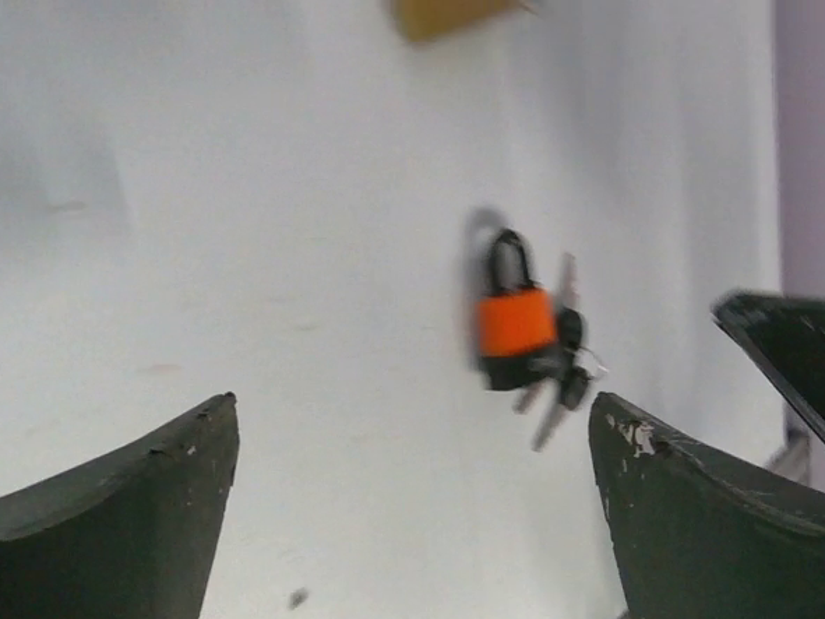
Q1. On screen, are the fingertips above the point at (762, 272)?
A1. No.

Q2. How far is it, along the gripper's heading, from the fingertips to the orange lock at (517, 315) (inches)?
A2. 4.0 inches more.

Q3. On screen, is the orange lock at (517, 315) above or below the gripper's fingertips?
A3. The orange lock at (517, 315) appears above the gripper's fingertips in the picture.

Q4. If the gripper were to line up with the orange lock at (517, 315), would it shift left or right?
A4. Looks like right.

